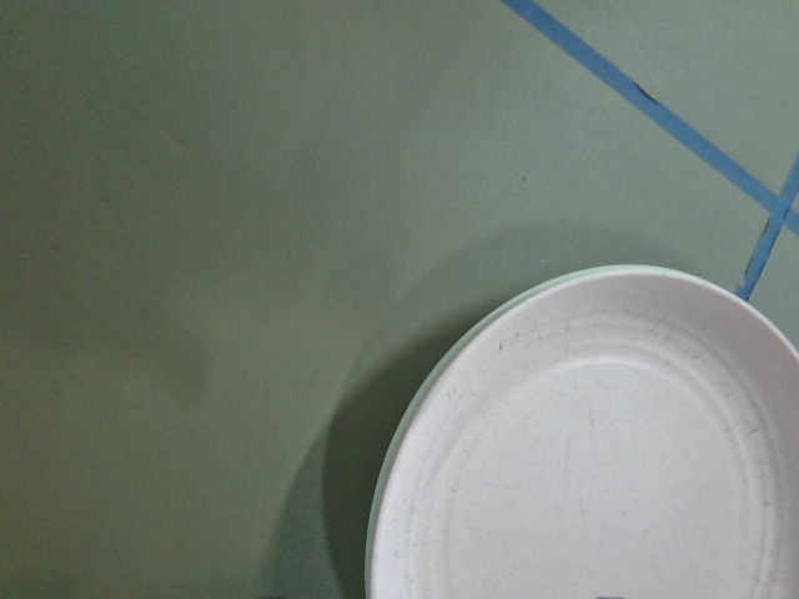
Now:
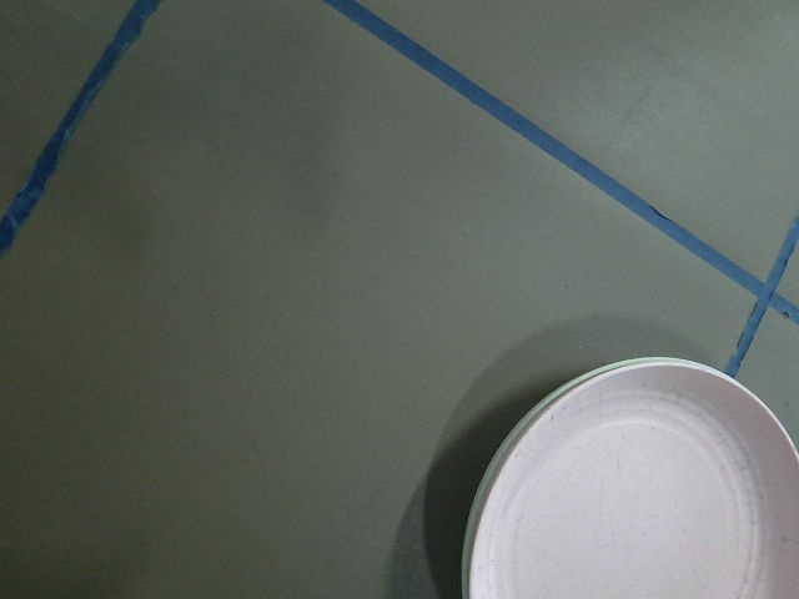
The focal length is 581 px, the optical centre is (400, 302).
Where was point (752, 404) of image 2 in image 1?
[767, 341]
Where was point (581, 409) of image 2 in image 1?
[540, 338]
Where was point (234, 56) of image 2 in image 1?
out of view
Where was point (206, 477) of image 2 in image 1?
out of view
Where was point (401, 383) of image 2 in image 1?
[292, 295]
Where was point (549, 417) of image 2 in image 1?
[496, 345]
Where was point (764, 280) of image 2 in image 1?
[778, 192]
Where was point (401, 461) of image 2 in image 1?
[290, 403]
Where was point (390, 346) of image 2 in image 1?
[277, 241]
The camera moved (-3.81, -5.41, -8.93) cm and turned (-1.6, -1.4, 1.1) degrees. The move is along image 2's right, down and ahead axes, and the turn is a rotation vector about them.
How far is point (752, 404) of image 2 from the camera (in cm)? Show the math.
Same point in image 1: (767, 341)
Lens distortion: small
Without the rotation = (767, 341) rotated by (1.6, 1.4, -1.1) degrees = (787, 318)
Parallax in y = 318 − 404 = -86 px
Pixels from centre = 318 − 302 = 16 px
Depth = (focal length × move down − pixels from centre × move ahead) / parallax = (581 × (-5.41) − 16 × (-8.93)) / (-86) = (-3143.21 − (-142.88)) / (-86) = -3000.33 / (-86) = 34.9 cm
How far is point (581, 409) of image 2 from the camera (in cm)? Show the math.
Same point in image 1: (540, 338)
Lens distortion: small
Without the rotation = (540, 338) rotated by (1.6, 1.4, -1.1) degrees = (555, 319)
Parallax in y = 319 − 409 = -90 px
Pixels from centre = 319 − 302 = 17 px
Depth = (focal length × move down − pixels from centre × move ahead) / parallax = (581 × (-5.41) − 17 × (-8.93)) / (-90) = (-3143.21 − (-151.81)) / (-90) = -2991.4 / (-90) = 33.2 cm
